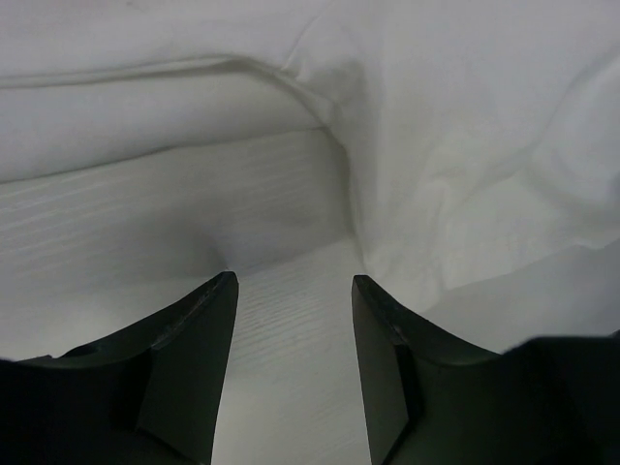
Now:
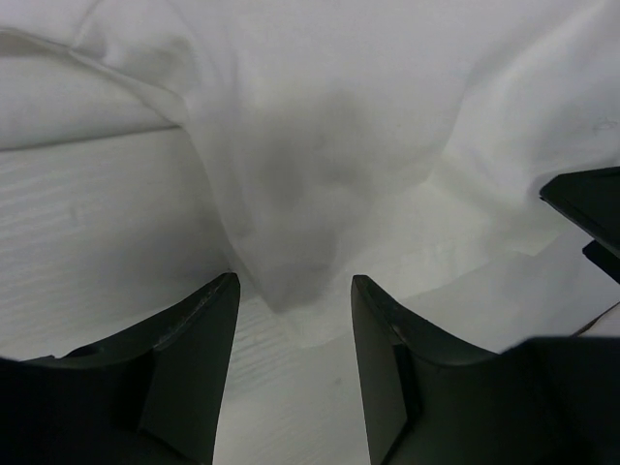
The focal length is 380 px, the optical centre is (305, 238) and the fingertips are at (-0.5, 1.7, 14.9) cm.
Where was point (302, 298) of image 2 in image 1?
[400, 275]
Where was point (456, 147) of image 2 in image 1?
[545, 148]
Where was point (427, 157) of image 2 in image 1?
[517, 157]
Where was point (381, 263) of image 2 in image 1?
[461, 249]
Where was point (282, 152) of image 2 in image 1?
[404, 151]
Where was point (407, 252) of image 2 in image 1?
[485, 240]
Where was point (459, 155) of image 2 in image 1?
[546, 154]
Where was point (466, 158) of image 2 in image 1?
[551, 157]
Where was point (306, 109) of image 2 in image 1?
[429, 115]
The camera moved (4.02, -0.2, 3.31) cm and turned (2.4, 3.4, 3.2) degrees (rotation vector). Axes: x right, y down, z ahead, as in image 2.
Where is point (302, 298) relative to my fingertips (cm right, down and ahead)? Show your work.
Match in image 1: (400, 275)
Lens distortion: small
With the camera's turn undone = (400, 275) rotated by (-2.4, -3.4, -3.2) degrees = (379, 286)
Parallax in x = 379 - 302 = 77 px
Pixels from centre = 379 - 305 = 74 px
Depth = (focal length * move right - pixels from centre * move ahead) / parallax = (380 * 4.02 - 74 * 3.31) / 77 = (1527.6 - 244.94) / 77 = 1282.66 / 77 = 16.7 cm
Right of the camera = (x - centre x) * depth / focal length = (302 - 305) * 16.7 / 380 = -0.1 cm
Down from the camera = (y - centre y) * depth / focal length = (298 - 238) * 16.7 / 380 = 2.6 cm
Offset = (right, down, depth) - fingertips = (-0.1, 2.6, 16.7) - (-0.5, 1.7, 14.9) = (0.4, 0.9, 1.8) cm
Would closing now pinch that exact spot? no
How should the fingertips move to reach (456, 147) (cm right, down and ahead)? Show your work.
Match in image 1: (545, 148)
Lens distortion: small
With the camera's turn undone = (545, 148) rotated by (-2.4, -3.4, -3.2) degrees = (508, 155)
Parallax in x = 508 - 456 = 52 px
Pixels from centre = 508 - 305 = 203 px
Depth = (focal length * move right - pixels from centre * move ahead) / parallax = (380 * 4.02 - 203 * 3.31) / 52 = (1527.6 - 671.93) / 52 = 855.67 / 52 = 16.5 cm
Right of the camera = (x - centre x) * depth / focal length = (456 - 305) * 16.5 / 380 = 6.6 cm
Down from the camera = (y - centre y) * depth / focal length = (147 - 238) * 16.5 / 380 = -4.0 cm
Offset = (right, down, depth) - fingertips = (6.6, -4.0, 16.5) - (-0.5, 1.7, 14.9) = (7.1, -5.7, 1.6) cm
Would closing now pinch that exact spot? no
